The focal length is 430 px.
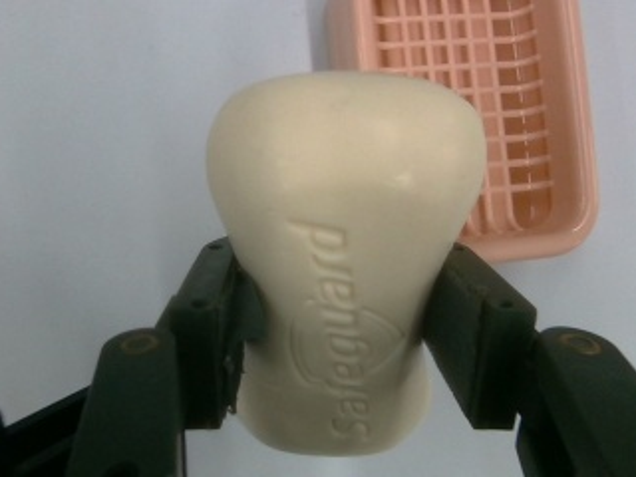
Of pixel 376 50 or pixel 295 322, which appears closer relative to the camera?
pixel 295 322

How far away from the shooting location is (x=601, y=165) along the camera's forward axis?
199mm

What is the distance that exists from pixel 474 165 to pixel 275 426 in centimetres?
6.8

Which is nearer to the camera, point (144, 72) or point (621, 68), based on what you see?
point (144, 72)

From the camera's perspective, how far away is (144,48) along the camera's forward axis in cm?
16.1

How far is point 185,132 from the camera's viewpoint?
6.48 inches

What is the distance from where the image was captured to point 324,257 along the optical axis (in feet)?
0.258

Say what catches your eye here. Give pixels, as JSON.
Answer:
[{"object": "pink dish", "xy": [485, 120]}]

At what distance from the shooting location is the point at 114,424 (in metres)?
0.050

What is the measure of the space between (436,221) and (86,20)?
156mm

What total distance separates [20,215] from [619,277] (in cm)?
25.2

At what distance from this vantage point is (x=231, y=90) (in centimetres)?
16.8

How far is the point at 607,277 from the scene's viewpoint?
0.658ft

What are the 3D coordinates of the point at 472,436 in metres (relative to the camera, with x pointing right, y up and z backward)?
(0.066, -0.085, -0.188)

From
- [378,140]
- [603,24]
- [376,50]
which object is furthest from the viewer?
[603,24]

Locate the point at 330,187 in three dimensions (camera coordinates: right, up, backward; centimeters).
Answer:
(0.2, 0.9, -7.4)

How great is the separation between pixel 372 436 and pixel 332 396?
0.044 feet

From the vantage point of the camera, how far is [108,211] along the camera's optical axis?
0.524ft
